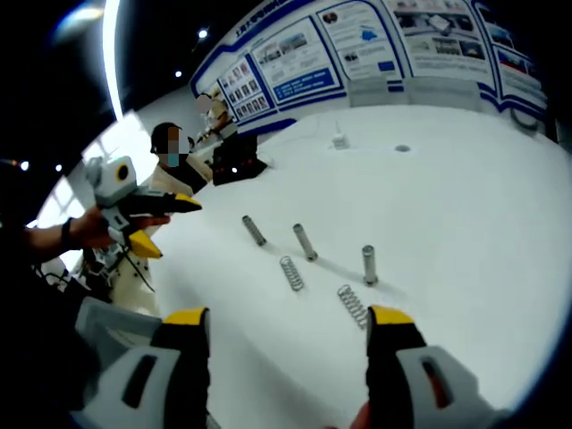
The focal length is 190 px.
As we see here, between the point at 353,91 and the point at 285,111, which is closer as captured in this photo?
the point at 353,91

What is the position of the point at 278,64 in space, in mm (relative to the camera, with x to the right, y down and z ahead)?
(-149, -2129, 1893)

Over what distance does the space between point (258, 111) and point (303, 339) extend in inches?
132.11

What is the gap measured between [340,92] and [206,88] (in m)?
2.961

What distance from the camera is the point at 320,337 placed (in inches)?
6.36

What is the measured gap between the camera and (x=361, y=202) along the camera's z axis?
28.8 centimetres

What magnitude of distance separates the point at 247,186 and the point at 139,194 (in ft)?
1.073

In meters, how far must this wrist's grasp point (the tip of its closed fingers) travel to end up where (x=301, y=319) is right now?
0.075

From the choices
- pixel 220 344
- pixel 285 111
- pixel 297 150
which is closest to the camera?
pixel 220 344

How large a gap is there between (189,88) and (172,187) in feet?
14.050

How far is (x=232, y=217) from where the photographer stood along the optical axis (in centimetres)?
41.5

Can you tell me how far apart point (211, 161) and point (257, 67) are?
1.689 m

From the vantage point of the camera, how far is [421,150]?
1.088 ft

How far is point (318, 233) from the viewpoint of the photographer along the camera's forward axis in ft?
0.904

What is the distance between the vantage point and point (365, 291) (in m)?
0.181

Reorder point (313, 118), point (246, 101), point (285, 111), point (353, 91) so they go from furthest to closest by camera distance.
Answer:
1. point (246, 101)
2. point (285, 111)
3. point (353, 91)
4. point (313, 118)

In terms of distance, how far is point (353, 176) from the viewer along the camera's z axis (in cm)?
35.3

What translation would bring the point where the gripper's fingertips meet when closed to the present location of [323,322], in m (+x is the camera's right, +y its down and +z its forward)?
(0.031, 0.044, 0.048)

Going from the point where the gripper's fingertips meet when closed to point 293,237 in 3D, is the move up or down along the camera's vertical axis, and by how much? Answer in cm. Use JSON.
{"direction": "up", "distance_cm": 3.7}

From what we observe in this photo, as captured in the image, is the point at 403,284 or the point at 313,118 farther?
the point at 313,118

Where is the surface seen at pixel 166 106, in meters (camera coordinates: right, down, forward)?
(-2.808, -2.622, 3.011)

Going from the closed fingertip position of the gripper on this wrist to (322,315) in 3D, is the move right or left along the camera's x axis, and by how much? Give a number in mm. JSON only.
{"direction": "right", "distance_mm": 31}

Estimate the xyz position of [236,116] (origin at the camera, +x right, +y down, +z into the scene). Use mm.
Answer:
(-1043, -2064, 3186)

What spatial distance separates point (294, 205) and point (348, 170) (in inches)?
5.56

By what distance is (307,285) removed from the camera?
0.216m

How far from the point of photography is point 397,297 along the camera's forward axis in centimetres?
15.9

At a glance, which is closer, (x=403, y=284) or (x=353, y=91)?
(x=403, y=284)
